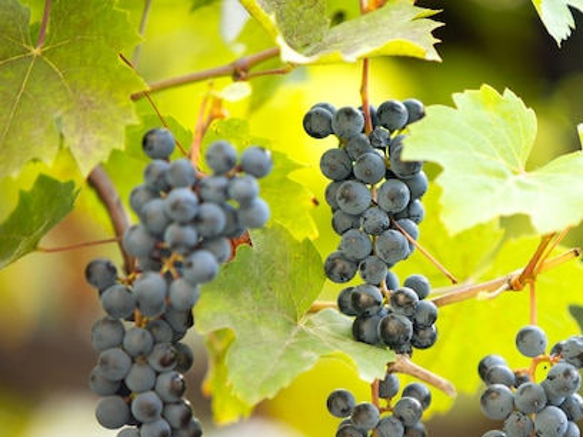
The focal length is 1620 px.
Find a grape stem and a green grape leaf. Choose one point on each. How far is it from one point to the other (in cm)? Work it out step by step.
Grape stem: at (217, 72), depth ≈ 78.9 cm
Green grape leaf: at (500, 164), depth ≈ 73.2 cm
Gap across the image ≈ 14.4 cm
Depth gap = 78.9 - 73.2 = 5.7 cm
Total distance = sqrt(gap across the image^2 + depth gap^2) = sqrt(14.4^2 + 5.7^2) = 15.5 cm
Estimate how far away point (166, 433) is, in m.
0.73
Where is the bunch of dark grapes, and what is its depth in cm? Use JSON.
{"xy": [166, 292], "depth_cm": 69.3}
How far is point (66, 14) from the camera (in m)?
0.77
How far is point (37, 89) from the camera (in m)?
0.75
